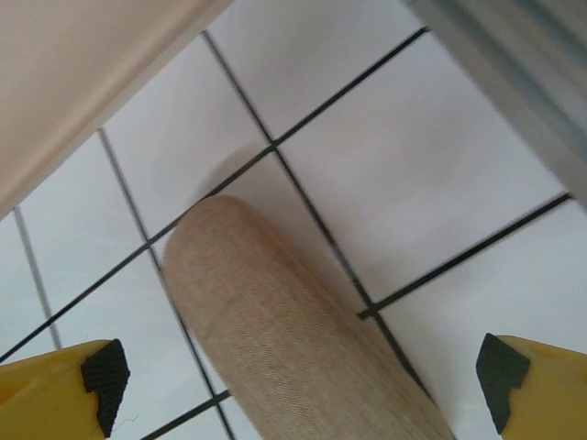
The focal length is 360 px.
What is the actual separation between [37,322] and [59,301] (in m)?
0.026

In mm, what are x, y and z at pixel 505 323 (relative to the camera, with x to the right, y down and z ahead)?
(88, 41, 149)

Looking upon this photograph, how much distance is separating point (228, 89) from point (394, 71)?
96 mm

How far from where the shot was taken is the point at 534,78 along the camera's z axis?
0.156 m

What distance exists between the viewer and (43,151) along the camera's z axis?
10.47 inches

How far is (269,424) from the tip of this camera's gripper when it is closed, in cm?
7.1

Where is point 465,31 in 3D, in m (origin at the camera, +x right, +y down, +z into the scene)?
(0.082, -0.092, 0.172)

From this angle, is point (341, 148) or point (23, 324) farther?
point (23, 324)

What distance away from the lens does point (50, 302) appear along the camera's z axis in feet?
0.826

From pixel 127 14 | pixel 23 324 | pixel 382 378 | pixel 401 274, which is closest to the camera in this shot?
pixel 382 378

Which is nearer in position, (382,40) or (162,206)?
(382,40)

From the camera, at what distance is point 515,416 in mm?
79

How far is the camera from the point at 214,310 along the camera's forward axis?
0.532ft

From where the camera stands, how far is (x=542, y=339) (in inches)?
5.64

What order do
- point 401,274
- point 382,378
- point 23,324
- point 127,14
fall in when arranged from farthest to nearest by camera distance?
point 23,324 > point 127,14 > point 401,274 > point 382,378

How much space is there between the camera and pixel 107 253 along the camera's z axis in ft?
0.776

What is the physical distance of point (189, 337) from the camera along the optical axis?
20.6cm

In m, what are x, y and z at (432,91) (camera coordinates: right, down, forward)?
(0.066, -0.063, 0.171)

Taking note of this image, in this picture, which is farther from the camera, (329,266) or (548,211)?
(329,266)

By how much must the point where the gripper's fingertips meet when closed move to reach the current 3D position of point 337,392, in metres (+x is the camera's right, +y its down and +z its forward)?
(0.015, 0.030, 0.044)

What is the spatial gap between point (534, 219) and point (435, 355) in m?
0.071

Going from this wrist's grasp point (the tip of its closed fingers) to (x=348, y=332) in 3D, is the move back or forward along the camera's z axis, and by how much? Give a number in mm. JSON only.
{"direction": "forward", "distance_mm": 49}

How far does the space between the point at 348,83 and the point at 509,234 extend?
10.5cm

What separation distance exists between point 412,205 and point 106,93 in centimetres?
21.9

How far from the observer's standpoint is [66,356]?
0.260ft

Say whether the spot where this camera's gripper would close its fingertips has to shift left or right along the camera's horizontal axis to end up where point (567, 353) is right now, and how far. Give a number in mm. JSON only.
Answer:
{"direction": "right", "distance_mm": 56}

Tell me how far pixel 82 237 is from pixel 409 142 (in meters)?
0.219
